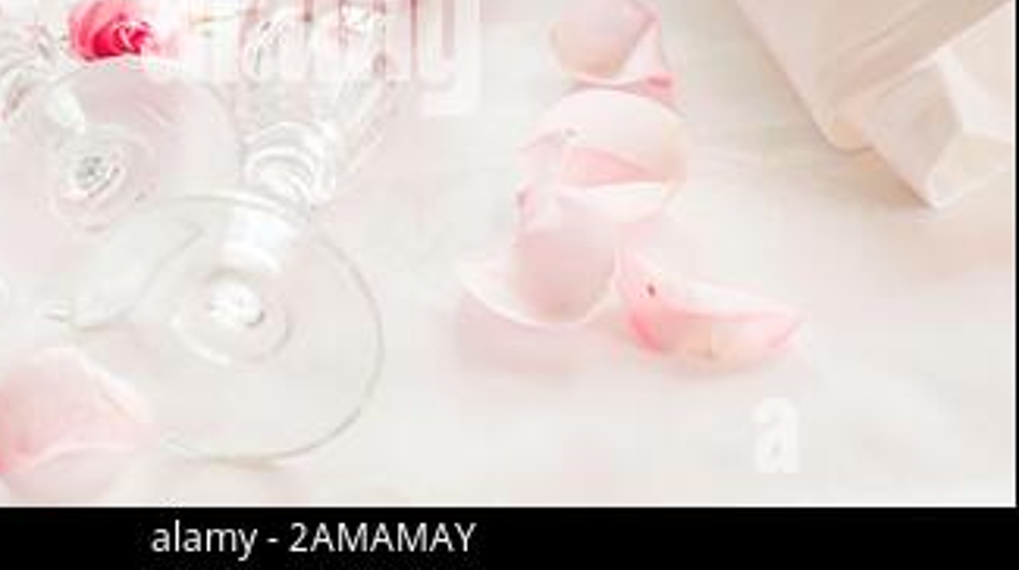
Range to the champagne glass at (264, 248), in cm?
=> 72.4 centimeters
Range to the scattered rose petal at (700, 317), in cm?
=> 74.5 centimeters
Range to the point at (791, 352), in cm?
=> 75.0 centimeters
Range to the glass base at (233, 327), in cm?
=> 73.6 centimeters
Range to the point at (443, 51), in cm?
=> 83.9 centimeters
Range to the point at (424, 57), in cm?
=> 83.8 centimeters
